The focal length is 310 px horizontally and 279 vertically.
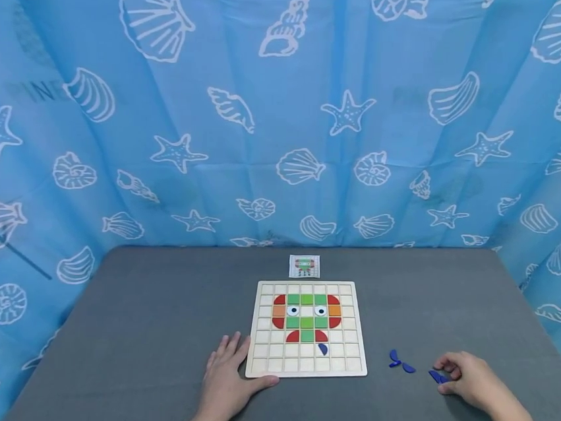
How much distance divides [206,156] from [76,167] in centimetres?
27.1

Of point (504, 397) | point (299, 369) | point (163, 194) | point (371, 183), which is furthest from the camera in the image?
point (163, 194)

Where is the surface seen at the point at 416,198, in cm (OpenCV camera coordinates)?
(30.5, -2.9, 67.3)

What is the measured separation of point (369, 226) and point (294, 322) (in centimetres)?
29.7

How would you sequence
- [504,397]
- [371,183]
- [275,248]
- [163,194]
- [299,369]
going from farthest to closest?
[275,248] > [163,194] > [371,183] > [299,369] > [504,397]

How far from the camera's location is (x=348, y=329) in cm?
63.4

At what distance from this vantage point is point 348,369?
22.61 inches

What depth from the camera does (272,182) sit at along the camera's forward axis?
68.0cm

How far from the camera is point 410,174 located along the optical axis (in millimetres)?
612

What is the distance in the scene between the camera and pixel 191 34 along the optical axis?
471mm

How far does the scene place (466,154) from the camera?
58.2 centimetres

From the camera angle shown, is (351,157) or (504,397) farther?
(351,157)

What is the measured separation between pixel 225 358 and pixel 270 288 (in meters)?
0.193

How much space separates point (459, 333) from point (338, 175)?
1.451 ft

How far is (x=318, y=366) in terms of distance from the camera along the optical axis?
58.4 cm

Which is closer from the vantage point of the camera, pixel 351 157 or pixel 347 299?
pixel 351 157

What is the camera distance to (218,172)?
66.5 centimetres

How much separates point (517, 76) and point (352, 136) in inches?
11.37

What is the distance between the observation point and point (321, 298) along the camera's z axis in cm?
69.4

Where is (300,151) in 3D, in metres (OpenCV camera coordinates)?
(0.041, -0.128, 0.610)

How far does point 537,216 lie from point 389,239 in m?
0.374

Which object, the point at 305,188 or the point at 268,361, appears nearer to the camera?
the point at 268,361

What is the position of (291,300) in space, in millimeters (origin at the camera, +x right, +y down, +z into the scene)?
(26, 221, 694)
